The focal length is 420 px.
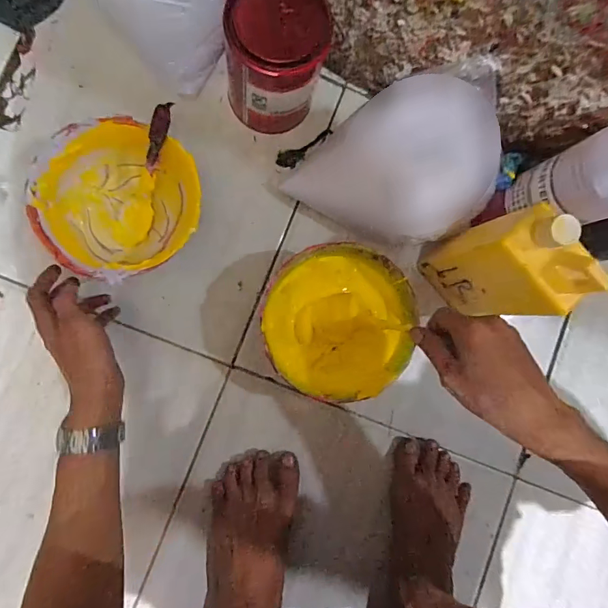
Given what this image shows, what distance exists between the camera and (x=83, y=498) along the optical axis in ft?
1.180

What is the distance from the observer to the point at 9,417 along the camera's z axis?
1.609ft

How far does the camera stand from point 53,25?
1.667 ft

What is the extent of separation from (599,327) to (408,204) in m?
0.323

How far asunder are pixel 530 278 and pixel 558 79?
0.198 m

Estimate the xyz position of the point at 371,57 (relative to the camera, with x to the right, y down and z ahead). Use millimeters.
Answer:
(78, -290, 486)

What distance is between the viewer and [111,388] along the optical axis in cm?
38.9

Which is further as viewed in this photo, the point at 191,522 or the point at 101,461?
the point at 191,522

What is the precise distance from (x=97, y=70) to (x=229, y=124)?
17.9 cm

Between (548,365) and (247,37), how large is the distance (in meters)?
0.548

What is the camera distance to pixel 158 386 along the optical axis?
0.514 m

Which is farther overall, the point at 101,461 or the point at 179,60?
the point at 179,60

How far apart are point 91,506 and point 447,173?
0.489m

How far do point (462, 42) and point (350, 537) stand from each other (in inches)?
22.39

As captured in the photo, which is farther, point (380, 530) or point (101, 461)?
point (380, 530)

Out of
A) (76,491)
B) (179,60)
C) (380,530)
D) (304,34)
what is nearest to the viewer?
(76,491)

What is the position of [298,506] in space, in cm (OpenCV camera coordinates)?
(-0.8, 24.5, 52.6)

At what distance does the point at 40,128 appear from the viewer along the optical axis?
0.504 meters

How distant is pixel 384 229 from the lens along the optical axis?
52.7 centimetres

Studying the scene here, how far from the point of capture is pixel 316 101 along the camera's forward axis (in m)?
0.545

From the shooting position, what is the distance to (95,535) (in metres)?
0.359

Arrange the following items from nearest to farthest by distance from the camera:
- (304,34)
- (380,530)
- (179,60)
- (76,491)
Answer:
(76,491) < (304,34) < (179,60) < (380,530)

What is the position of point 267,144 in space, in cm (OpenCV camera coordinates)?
(-4.9, -20.9, 53.9)
